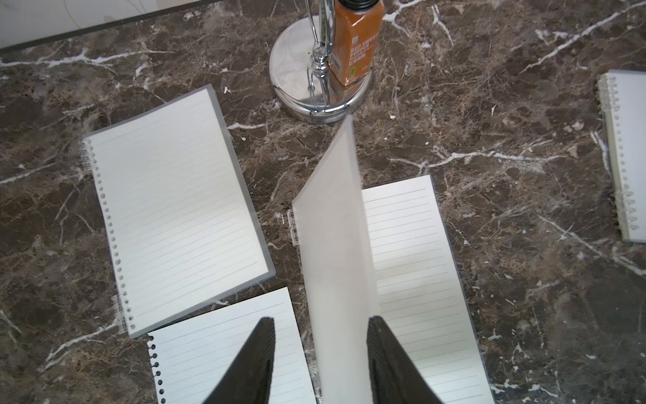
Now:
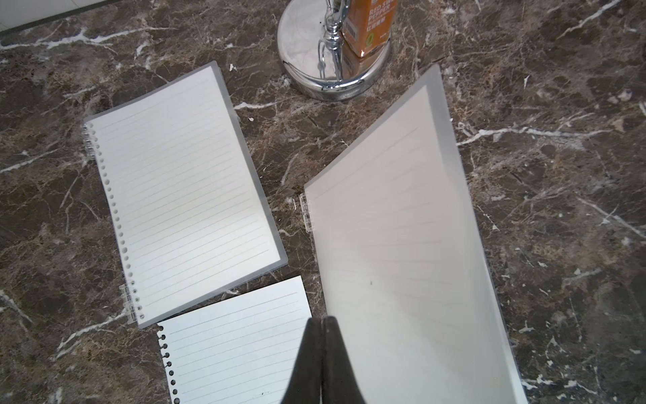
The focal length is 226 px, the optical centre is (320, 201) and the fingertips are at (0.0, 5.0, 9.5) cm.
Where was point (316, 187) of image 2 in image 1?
[303, 204]
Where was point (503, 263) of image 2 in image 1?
[473, 275]
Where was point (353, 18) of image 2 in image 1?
[337, 53]
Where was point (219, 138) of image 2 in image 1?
[213, 155]
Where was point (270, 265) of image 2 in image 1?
[258, 276]
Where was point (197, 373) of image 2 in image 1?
[186, 382]
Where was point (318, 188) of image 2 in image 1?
[304, 204]
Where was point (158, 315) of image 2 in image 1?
[149, 325]
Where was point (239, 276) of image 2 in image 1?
[228, 287]
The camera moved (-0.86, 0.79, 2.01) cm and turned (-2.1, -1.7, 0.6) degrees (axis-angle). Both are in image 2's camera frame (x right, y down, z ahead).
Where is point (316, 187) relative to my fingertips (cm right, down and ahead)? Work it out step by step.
Same point in image 1: (303, 204)
Lens distortion: small
Without the rotation = (303, 204) rotated by (2.1, 1.7, -0.6) degrees = (310, 196)
Shift in y = 196 - 187 = 9 px, too small to triangulate
Depth by eye ≈ 25.1 cm
Right of the camera = (x - centre x) * depth / focal length = (316 - 320) * 25.1 / 226 = -0.4 cm
Down from the camera = (y - centre y) * depth / focal length = (187 - 201) * 25.1 / 226 = -1.6 cm
From the fingertips = (right, down, depth) - fingertips = (-0.4, -1.6, 25.1) - (0.0, 5.0, 9.5) = (-0.4, -6.6, 15.6) cm
Would the fingertips close on that exact spot? no
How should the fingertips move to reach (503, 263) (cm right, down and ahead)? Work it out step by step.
Same point in image 1: (473, 275)
Lens distortion: small
Without the rotation = (473, 275) rotated by (2.1, 1.7, -0.6) degrees = (482, 266)
Shift in x = 482 - 503 = -21 px
Pixels from centre = 482 - 320 = 162 px
Depth = (focal length * move right - pixels from centre * move ahead) / shift = (226 * (-0.86) - 162 * 2.01) / (-21) = (-194.36 - 325.62) / (-21) = -519.98 / (-21) = 24.8 cm
Right of the camera ≈ 20.1 cm
Down from the camera ≈ 6.3 cm
From the fingertips = (right, down, depth) - fingertips = (20.1, 6.3, 24.8) - (0.0, 5.0, 9.5) = (20.1, 1.3, 15.3) cm
Would the fingertips close on that exact spot? no
